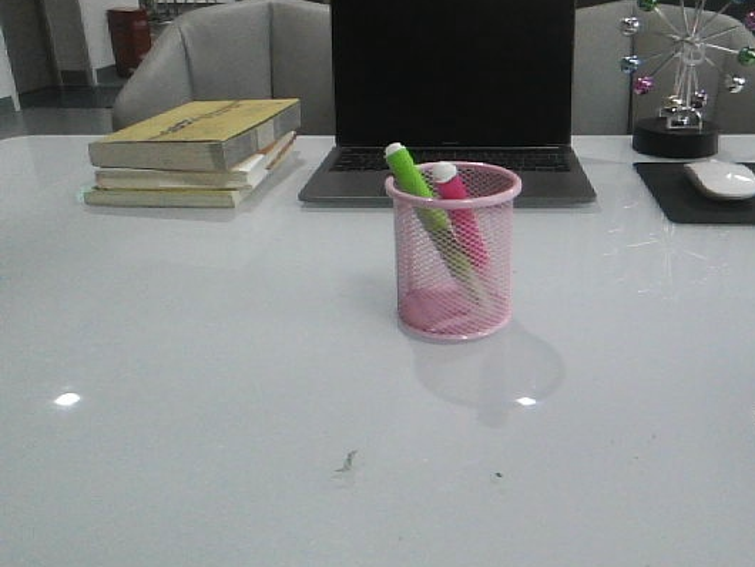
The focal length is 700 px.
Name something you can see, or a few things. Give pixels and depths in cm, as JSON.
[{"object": "black mouse pad", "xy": [685, 198], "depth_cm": 72.2}, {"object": "white computer mouse", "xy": [720, 180], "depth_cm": 70.7}, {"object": "top yellow book", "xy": [201, 138], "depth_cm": 70.3}, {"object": "grey laptop black screen", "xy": [463, 67], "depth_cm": 87.2}, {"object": "middle white book", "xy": [245, 173], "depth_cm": 71.4}, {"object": "ferris wheel desk ornament", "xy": [688, 39], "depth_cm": 85.5}]
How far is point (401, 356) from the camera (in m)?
0.45
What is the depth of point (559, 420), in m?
0.39
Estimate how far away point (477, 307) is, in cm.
45.6
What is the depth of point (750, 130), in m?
1.04
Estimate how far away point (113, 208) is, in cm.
71.3
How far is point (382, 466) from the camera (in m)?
0.36
